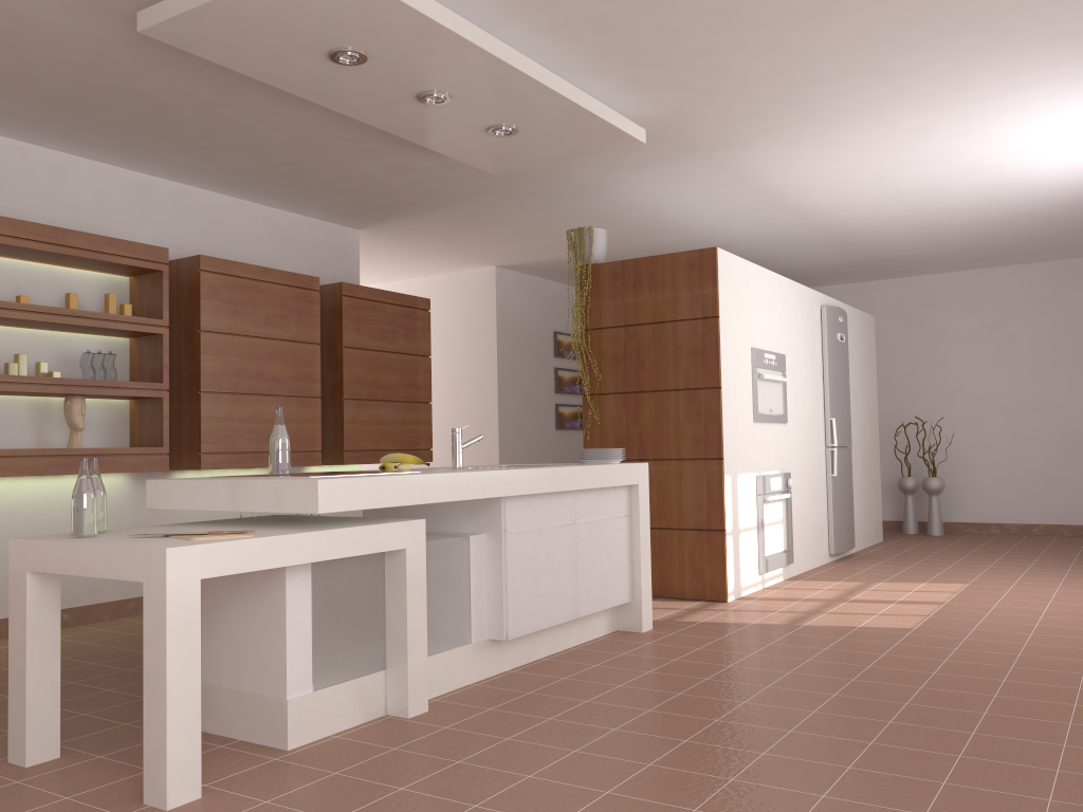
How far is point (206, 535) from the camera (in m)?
2.67
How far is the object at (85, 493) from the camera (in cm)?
272.5
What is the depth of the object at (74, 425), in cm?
473.4
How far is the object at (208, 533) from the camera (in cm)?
267.6
